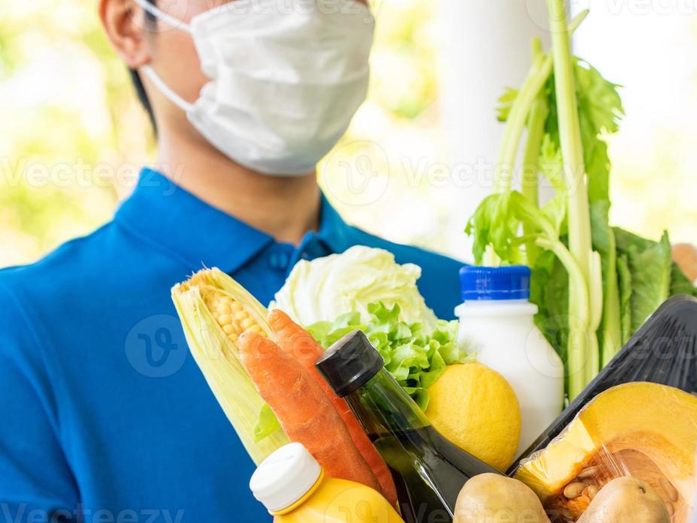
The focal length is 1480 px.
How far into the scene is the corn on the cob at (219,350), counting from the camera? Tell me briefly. Depth: 98 centimeters.
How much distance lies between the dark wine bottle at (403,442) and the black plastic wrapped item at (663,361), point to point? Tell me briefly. ~19 centimeters
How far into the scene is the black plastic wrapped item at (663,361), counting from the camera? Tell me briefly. That's 101 centimeters.
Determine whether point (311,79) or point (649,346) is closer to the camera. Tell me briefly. Should be point (649,346).
